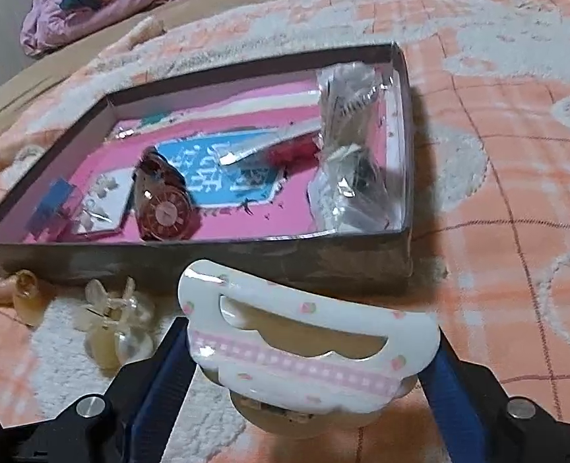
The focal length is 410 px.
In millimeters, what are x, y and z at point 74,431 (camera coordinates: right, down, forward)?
(-41, 39, 64)

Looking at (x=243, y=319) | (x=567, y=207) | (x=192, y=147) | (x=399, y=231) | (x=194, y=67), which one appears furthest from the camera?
(x=194, y=67)

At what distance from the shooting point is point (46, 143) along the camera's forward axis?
428mm

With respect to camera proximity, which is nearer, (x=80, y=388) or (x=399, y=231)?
(x=399, y=231)

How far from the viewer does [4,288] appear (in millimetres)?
228

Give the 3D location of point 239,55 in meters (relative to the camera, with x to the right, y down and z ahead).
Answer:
(-0.060, -0.223, 0.480)

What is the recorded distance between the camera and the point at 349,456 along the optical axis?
131 mm

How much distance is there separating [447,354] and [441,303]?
80mm

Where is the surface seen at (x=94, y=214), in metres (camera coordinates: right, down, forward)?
(-0.135, -0.012, 0.265)

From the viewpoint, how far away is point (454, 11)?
46.4 centimetres

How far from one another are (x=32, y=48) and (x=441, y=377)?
1938 millimetres

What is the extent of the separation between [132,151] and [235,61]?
0.669 feet

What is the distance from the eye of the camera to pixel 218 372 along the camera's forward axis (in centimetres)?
9.6

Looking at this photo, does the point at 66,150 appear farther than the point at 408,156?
Yes

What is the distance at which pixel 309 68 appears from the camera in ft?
1.100

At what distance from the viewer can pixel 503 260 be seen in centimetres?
16.6

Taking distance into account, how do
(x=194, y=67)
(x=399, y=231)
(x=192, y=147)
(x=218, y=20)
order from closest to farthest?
(x=399, y=231)
(x=192, y=147)
(x=194, y=67)
(x=218, y=20)

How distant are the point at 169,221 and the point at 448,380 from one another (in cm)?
18.4

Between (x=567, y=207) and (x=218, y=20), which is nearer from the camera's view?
(x=567, y=207)

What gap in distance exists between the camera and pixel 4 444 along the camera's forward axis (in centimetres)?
6.1

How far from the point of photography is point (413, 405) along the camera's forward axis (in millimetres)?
138

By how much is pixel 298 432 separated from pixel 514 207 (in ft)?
0.505
